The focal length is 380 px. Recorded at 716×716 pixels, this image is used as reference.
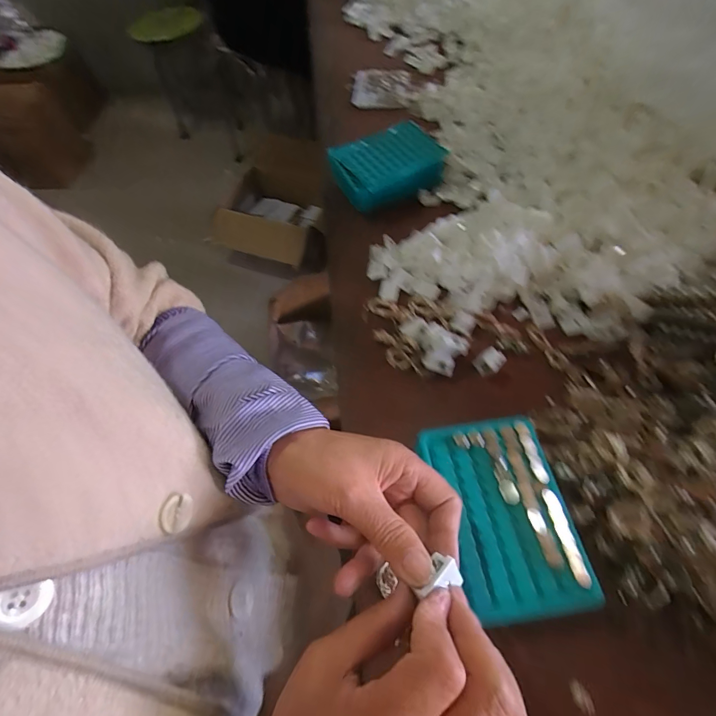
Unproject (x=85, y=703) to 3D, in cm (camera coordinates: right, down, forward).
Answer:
(-11.9, 15.1, 16.5)

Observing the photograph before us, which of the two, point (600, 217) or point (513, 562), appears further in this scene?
point (600, 217)

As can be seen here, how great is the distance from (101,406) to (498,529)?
27.2 centimetres

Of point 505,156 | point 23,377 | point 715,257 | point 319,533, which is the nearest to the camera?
point 23,377

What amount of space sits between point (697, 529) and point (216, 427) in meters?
0.337

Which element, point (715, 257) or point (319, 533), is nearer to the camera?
point (319, 533)

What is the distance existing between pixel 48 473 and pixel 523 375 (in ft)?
1.233

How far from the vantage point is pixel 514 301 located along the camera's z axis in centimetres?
43.4

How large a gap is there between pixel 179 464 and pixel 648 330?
44.1 cm

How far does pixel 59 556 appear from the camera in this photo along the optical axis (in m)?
0.174

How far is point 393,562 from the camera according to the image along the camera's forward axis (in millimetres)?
212

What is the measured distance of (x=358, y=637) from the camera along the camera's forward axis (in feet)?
0.634

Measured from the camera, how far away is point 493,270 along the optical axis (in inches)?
16.55

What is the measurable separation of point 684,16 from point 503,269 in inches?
16.87

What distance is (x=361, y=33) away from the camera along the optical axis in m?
0.917

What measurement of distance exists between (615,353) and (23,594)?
471mm

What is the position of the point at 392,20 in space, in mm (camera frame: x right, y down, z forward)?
(85, -839, 943)

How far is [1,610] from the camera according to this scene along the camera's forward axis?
0.533 ft

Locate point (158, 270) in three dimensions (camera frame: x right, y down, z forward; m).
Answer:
(-0.190, -0.084, 0.360)

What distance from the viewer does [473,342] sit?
402 millimetres

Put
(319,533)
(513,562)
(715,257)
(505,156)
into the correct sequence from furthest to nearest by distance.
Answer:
1. (505,156)
2. (715,257)
3. (513,562)
4. (319,533)

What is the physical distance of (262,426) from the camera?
251mm

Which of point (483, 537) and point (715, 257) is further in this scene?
point (715, 257)
